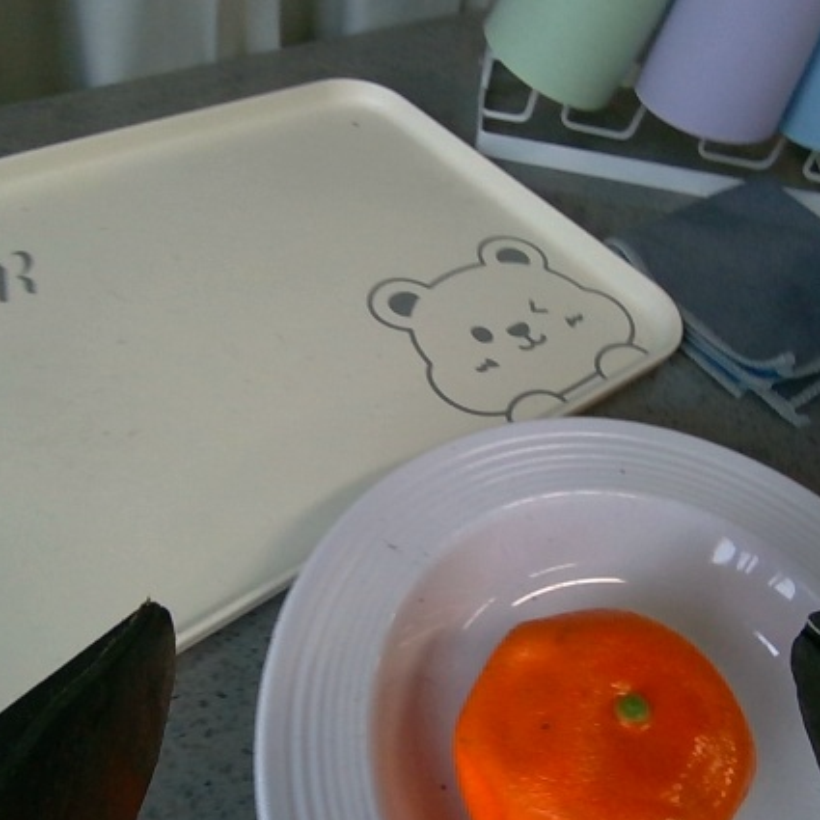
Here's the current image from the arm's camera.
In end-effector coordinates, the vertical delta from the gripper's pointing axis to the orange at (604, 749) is 7.3 cm down.
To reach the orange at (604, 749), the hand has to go right.
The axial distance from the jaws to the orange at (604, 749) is 4.2 cm.
